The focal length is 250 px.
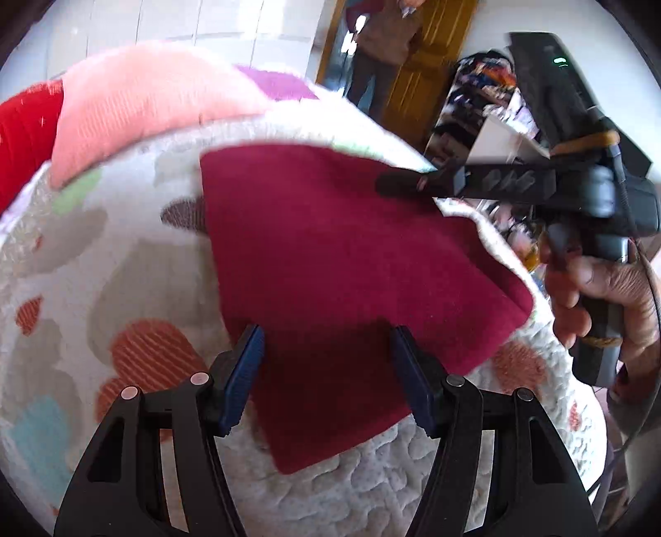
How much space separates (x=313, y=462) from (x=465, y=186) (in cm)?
17.6

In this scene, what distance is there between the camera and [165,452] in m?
0.083

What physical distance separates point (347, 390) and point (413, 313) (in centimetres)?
6.0

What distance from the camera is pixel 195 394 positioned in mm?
64

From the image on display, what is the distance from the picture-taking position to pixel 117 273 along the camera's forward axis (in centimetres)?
14.6

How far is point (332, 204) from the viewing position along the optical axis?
19.8cm

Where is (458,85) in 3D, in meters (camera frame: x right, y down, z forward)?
(0.944, -1.322, 1.270)

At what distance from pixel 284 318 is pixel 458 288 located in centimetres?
11.6

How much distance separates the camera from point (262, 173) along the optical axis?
0.215 metres

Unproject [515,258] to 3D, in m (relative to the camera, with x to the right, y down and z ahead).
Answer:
(0.246, -0.017, 0.264)

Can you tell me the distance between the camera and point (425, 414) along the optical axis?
0.068 meters

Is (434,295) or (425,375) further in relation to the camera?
(434,295)

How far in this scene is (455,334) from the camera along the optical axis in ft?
0.444

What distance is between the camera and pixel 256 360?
102mm

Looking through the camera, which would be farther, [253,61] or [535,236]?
[253,61]

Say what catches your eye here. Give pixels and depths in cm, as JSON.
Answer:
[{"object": "doorway", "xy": [342, 60], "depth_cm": 193.4}, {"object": "cloth", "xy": [351, 264], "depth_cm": 15.7}, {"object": "bed", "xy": [371, 487], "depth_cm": 9.7}]

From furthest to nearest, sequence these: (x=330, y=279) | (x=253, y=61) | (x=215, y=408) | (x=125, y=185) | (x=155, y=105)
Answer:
(x=253, y=61), (x=155, y=105), (x=125, y=185), (x=330, y=279), (x=215, y=408)

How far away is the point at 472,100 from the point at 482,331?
1849 millimetres
